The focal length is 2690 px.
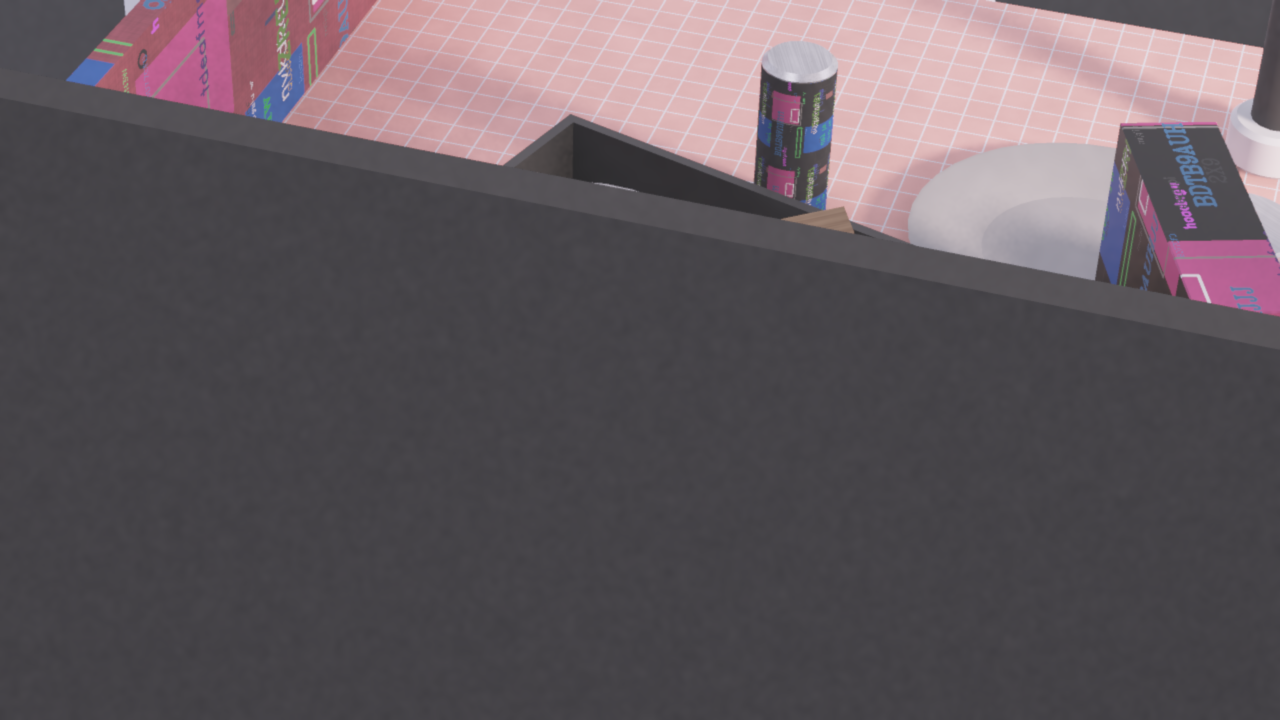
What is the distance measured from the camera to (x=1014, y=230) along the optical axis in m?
1.93

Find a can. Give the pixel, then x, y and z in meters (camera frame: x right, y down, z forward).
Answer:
[796,121], at (0.108, -0.165, 1.860)

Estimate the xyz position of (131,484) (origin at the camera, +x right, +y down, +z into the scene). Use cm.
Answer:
(-21.7, 5.3, 114.7)

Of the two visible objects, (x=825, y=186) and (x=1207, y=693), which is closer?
(x=1207, y=693)

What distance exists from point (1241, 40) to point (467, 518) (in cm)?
292.5

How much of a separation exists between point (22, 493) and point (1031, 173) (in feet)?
3.28

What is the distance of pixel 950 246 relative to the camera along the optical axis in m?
1.90

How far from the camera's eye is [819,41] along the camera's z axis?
2141 millimetres

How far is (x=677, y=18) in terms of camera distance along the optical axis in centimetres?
216.3

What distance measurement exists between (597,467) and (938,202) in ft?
3.01

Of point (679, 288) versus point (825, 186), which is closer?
point (679, 288)

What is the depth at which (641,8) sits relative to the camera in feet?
7.13

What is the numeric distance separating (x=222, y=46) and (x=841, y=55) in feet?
1.68

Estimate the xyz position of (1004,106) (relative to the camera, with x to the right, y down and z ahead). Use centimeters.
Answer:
(28.1, -19.5, 207.1)

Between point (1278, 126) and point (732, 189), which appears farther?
point (1278, 126)

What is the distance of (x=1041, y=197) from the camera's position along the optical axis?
1.96 meters

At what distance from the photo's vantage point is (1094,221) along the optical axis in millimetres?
1941

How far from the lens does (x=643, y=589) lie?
1.09 meters
